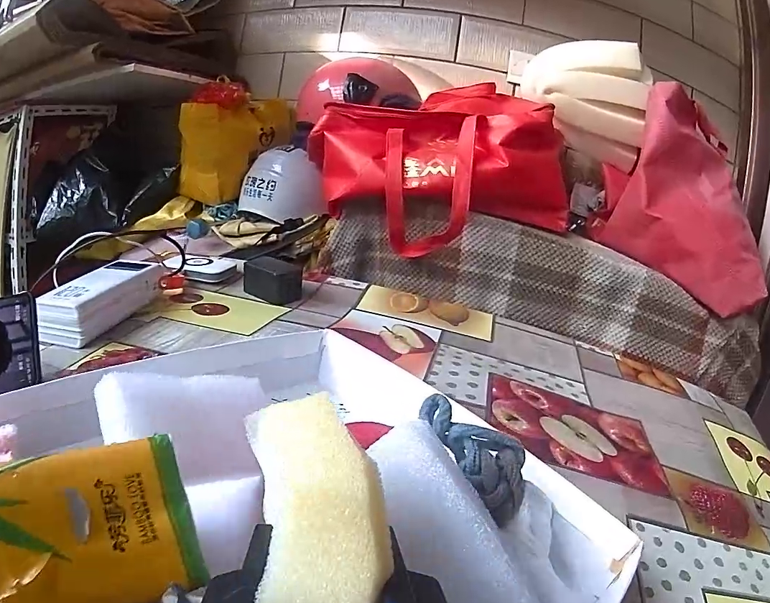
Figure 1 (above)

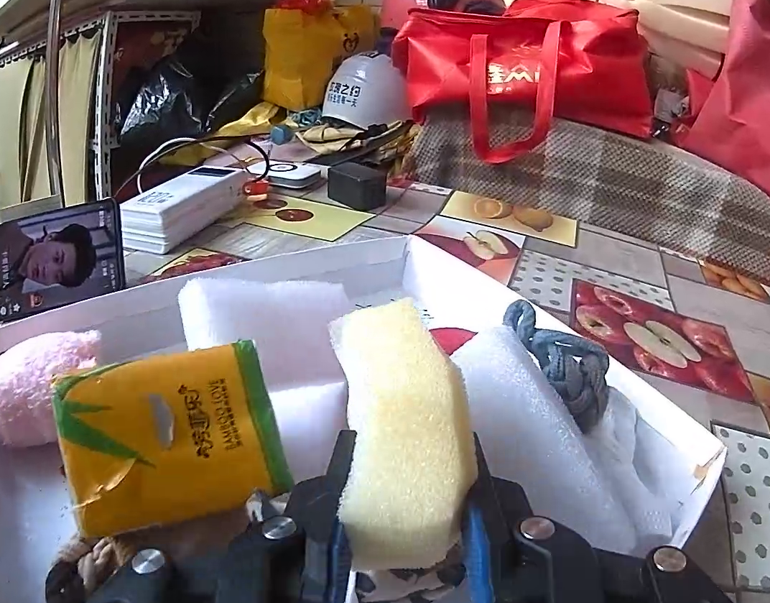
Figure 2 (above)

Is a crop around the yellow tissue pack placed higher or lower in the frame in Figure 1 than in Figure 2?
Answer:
Lower
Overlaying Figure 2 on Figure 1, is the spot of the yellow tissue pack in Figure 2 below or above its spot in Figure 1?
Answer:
Above
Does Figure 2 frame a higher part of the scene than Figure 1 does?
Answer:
No
